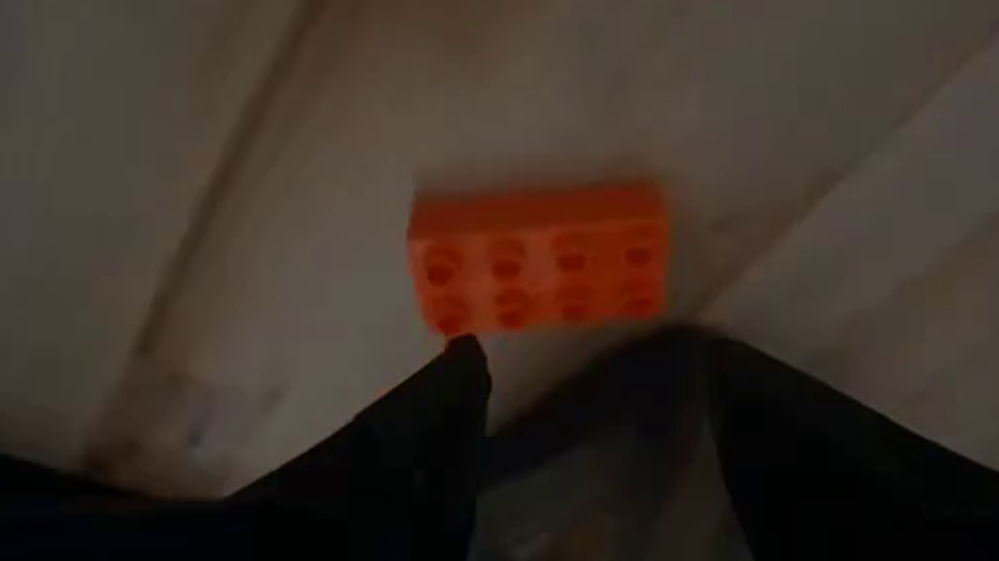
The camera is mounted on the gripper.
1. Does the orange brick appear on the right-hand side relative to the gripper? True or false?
False.
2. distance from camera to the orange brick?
Approx. 165 millimetres.
